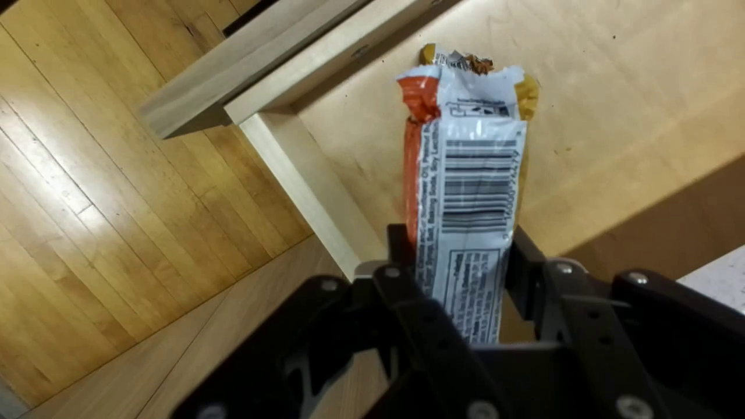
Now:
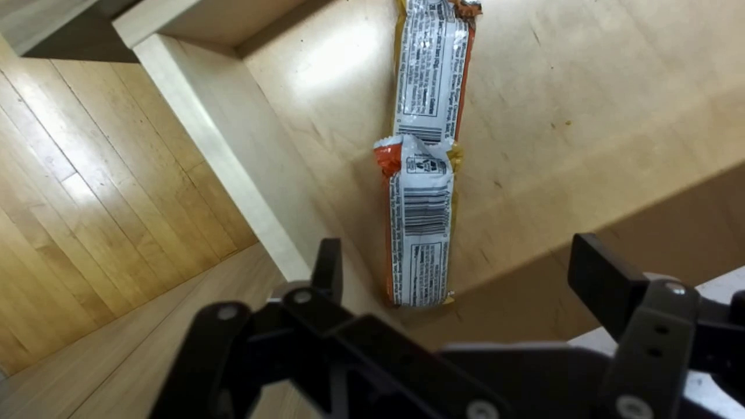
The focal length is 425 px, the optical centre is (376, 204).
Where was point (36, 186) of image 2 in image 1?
[53, 220]
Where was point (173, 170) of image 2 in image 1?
[186, 196]
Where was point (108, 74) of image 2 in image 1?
[120, 109]
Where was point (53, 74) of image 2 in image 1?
[67, 113]
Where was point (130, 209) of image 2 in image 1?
[145, 236]
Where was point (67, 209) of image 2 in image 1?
[84, 240]
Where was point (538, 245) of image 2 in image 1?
[550, 250]
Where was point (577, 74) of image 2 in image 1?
[573, 109]
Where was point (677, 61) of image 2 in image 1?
[653, 95]
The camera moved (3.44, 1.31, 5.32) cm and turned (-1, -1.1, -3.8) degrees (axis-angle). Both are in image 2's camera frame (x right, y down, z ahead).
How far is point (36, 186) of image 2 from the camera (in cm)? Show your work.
In image 1: (53, 220)
Lens distortion: small
Corrected for the turn = (53, 220) rotated by (1, 1.1, 3.8) degrees = (66, 192)
Shift in x = 66 - 36 = 30 px
Pixels from centre = 66 - 376 = -310 px
Depth = (focal length · move right - pixels from centre · move ahead) / shift = (425 · 3.44 - (-310) · 5.32) / 30 = (1462 - (-1649.2)) / 30 = 3111.2 / 30 = 103.7 cm
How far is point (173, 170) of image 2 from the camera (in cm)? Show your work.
In image 1: (186, 196)
Lens distortion: small
Corrected for the turn = (186, 196) rotated by (1, 1.1, 3.8) degrees = (197, 176)
Shift in x = 197 - 173 = 24 px
Pixels from centre = 197 - 376 = -179 px
Depth = (focal length · move right - pixels from centre · move ahead) / shift = (425 · 3.44 - (-179) · 5.32) / 24 = (1462 - (-952.28)) / 24 = 2414.28 / 24 = 100.6 cm
